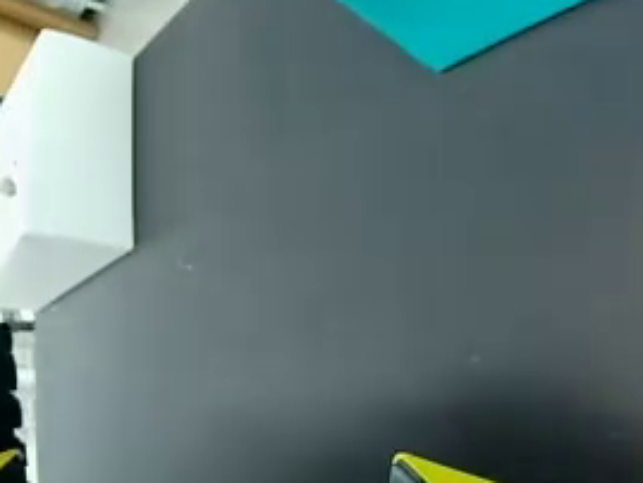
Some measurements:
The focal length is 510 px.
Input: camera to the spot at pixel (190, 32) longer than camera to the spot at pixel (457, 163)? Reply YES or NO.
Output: YES
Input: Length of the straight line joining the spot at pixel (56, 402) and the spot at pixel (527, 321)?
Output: 27.5 inches
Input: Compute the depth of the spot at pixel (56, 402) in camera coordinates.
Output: 26.8 inches
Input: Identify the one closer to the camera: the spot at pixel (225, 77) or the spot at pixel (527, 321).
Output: the spot at pixel (527, 321)
